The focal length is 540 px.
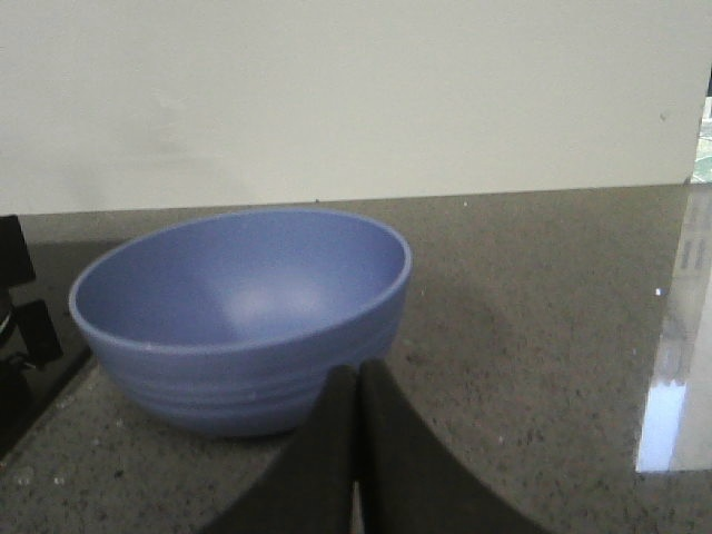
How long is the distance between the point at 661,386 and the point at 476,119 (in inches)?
13.58

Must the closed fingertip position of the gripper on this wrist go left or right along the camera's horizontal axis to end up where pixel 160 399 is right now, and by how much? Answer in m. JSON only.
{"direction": "left", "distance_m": 0.074}

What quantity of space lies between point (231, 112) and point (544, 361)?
393 millimetres

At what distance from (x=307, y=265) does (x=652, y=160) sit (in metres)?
0.42

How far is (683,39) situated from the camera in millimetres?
514

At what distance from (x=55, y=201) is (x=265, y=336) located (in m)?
0.40

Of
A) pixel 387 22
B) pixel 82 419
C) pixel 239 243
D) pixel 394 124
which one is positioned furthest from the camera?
pixel 394 124

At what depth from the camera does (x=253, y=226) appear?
31.2 cm

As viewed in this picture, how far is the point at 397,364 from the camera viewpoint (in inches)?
11.44

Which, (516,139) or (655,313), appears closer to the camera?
(655,313)

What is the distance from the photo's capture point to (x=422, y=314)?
338 millimetres

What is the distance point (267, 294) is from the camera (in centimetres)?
31.5

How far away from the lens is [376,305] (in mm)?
201

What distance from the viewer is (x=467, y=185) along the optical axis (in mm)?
572

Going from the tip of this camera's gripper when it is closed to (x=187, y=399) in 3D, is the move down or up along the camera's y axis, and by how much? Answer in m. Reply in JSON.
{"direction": "down", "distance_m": 0.020}

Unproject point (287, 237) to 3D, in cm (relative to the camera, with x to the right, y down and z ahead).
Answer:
(-4.2, -1.0, 31.4)

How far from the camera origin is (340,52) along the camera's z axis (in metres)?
0.52

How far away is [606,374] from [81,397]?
0.877ft

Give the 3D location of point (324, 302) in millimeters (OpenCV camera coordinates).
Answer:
(-21, 27, 310)

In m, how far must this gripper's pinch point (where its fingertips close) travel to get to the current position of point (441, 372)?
0.17

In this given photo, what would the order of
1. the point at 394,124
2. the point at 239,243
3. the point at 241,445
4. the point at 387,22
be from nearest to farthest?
the point at 241,445
the point at 239,243
the point at 387,22
the point at 394,124

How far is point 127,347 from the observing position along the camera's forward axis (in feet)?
0.61

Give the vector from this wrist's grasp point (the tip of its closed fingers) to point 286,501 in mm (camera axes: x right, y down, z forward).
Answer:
(-10, -2, -50)

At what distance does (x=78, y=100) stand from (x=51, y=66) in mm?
37

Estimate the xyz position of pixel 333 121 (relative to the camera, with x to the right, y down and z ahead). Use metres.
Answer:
(-0.027, -0.134, 0.547)

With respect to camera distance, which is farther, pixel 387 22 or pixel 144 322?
pixel 387 22

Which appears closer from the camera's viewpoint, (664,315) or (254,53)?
(664,315)
